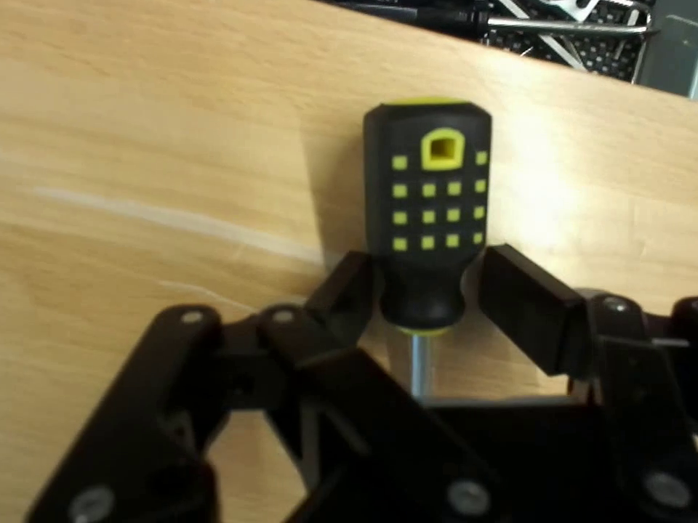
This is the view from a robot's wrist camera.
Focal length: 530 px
Question: Checking: how far is the spot at pixel (283,269) from the screwdriver at pixel (429,197) in inches?
Answer: around 2.2 inches

Question: What's the distance from my viewpoint to the screwdriver at pixel (429,197) in inches?
Answer: around 5.7 inches

Question: Which has the larger depth value, the spot at pixel (437,152) or the spot at pixel (283,269)?
Answer: the spot at pixel (283,269)

Question: How far apart, point to point, are the spot at pixel (166,128) and the spot at pixel (110,451) in inches?
Answer: around 4.3 inches

Question: Estimate the distance from the camera to the spot at pixel (622,264). Give it in inches.
Answer: around 6.9 inches

